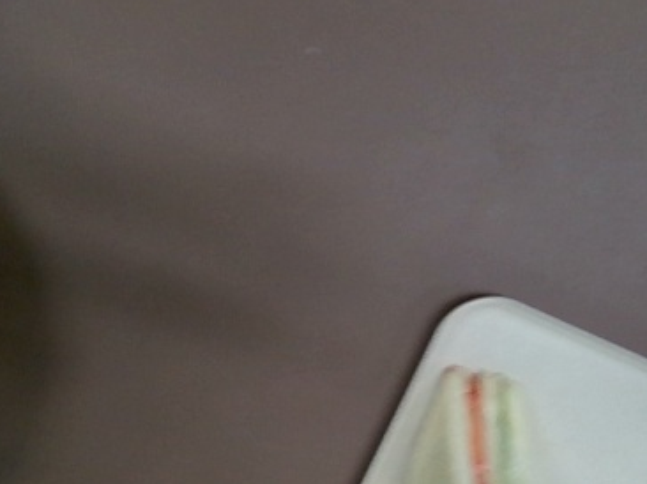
The z-distance from the camera to the spot at (244, 442) is 42.4 cm.
Taking depth into account, the spot at (557, 76) and the spot at (177, 336) are 27.2 cm apart.
The actual distance between the spot at (416, 159) and the spot at (624, 193) is close to 12.6 cm.
